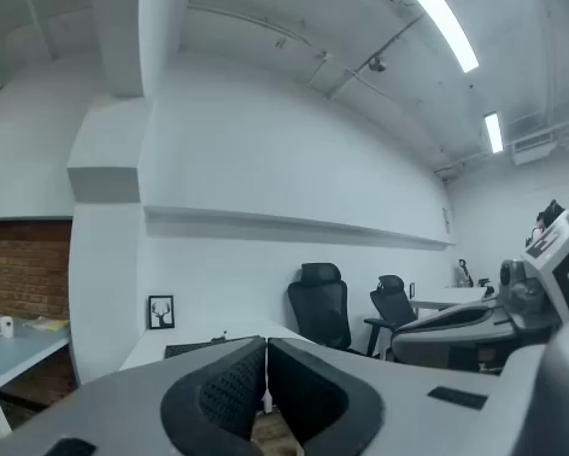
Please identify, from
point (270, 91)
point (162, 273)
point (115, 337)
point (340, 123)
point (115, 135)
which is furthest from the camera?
point (340, 123)

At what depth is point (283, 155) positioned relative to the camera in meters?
1.436

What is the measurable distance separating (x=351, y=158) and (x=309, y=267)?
1.297 meters

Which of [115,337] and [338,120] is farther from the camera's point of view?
[338,120]

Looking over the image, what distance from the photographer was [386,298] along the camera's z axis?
1.377 m

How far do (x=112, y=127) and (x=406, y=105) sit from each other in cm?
321.6

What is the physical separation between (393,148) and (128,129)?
10.783 feet

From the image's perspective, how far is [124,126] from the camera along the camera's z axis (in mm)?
720

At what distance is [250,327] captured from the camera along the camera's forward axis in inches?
38.08

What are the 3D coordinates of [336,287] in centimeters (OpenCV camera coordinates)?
(43.1, 47.6, 140.6)

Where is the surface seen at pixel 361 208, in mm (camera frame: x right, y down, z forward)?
(762, -205, 1772)

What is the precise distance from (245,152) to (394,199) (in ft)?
6.383

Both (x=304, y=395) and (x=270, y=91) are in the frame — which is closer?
(x=304, y=395)

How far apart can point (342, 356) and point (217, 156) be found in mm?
1298

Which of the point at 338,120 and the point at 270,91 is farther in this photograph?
the point at 338,120

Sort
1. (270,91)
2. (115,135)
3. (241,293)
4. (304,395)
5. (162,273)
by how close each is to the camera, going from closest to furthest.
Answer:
1. (304,395)
2. (115,135)
3. (162,273)
4. (241,293)
5. (270,91)

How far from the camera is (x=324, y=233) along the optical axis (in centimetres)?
166.6

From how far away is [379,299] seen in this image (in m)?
1.346

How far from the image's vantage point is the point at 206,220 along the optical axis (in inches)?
46.14

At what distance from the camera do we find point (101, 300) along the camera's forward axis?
60.6cm

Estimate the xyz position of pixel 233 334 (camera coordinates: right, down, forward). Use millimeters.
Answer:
(-264, 564, 836)

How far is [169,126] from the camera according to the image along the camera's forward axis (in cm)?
102.6

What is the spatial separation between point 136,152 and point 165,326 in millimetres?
985
